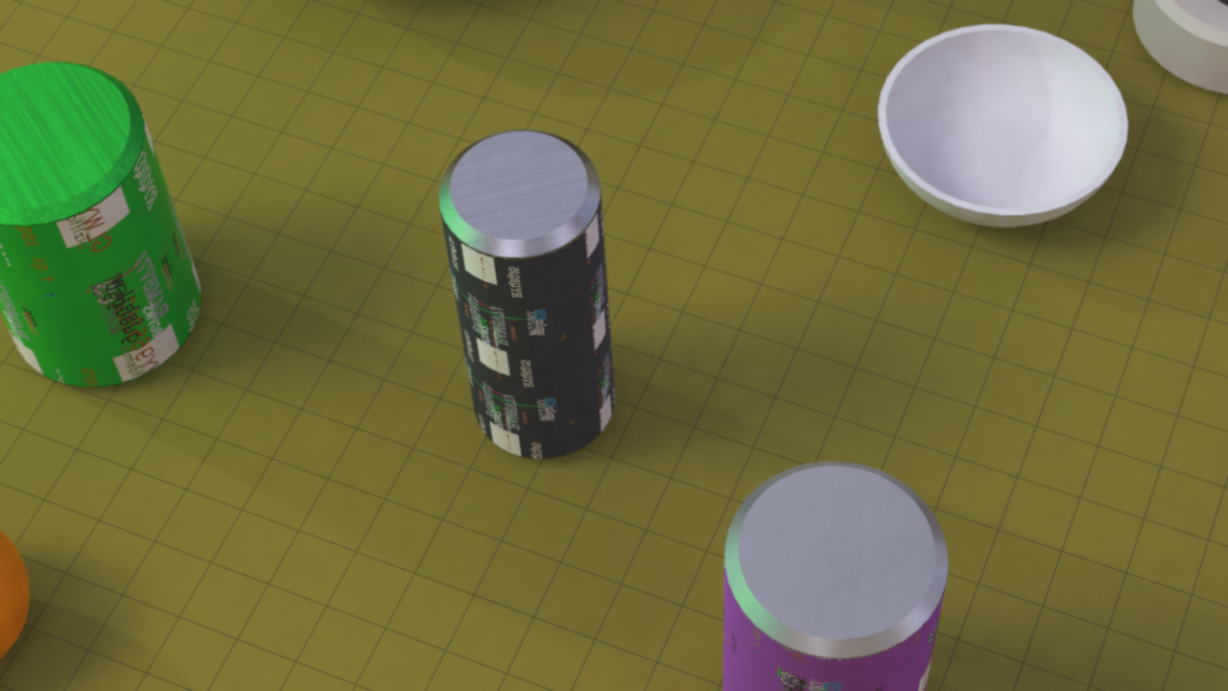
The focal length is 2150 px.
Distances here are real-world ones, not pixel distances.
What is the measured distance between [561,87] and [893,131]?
142mm

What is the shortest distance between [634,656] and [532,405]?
0.312 feet

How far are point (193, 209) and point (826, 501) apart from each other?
0.341 meters

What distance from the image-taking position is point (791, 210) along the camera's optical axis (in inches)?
33.78

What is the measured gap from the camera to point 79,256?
75.3cm

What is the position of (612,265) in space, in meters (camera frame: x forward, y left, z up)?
(0.846, 0.001, 0.032)

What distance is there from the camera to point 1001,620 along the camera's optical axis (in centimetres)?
75.4

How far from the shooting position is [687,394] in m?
0.811

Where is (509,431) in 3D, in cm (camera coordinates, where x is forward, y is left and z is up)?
(78.1, 3.8, -3.1)

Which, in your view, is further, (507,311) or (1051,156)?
(1051,156)

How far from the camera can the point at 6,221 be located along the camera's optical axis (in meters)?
0.734

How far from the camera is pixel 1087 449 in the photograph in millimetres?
791

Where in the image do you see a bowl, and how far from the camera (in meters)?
(1002, 124), 0.874 meters

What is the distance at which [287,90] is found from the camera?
0.903 m

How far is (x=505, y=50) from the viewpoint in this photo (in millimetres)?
911

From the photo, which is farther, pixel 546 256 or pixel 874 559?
pixel 546 256

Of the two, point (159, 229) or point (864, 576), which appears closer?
point (864, 576)

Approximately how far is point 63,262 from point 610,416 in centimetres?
20.5
